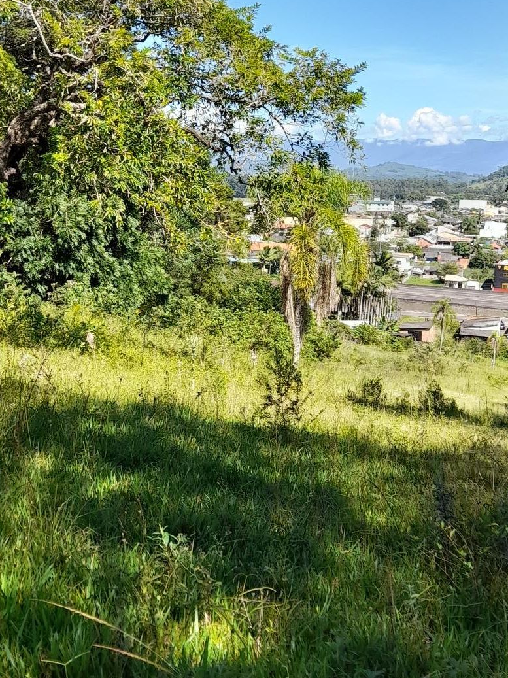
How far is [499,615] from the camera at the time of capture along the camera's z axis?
8.31 feet

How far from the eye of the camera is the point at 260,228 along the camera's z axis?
36.6 feet

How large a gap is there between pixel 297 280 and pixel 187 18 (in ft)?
44.2

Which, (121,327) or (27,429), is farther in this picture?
(121,327)

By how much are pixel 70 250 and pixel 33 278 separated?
121cm

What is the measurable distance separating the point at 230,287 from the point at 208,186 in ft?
53.0

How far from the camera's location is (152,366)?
805 cm

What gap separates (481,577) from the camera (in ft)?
9.02

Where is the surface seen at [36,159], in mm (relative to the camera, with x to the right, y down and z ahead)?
(-4215, -3477, 11491)

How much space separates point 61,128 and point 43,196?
5025 millimetres

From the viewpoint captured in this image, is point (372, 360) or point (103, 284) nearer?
point (103, 284)

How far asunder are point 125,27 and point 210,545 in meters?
9.29

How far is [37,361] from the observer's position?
575 centimetres

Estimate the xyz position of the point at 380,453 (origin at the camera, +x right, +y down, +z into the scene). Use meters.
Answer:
(0.94, 0.84, 5.18)

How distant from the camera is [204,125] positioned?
10.2 m

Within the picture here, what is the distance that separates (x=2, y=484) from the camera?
9.48ft

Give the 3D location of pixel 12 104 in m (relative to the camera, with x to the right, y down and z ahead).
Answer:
(-4.82, -4.67, 11.62)

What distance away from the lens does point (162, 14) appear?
31.3 ft

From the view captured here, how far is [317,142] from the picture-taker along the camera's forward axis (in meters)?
10.6

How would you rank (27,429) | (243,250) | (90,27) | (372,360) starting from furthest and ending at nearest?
(372,360)
(243,250)
(90,27)
(27,429)

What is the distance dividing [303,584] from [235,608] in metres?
0.32

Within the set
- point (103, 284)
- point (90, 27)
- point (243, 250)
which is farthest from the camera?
point (103, 284)

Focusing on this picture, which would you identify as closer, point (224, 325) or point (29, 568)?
point (29, 568)
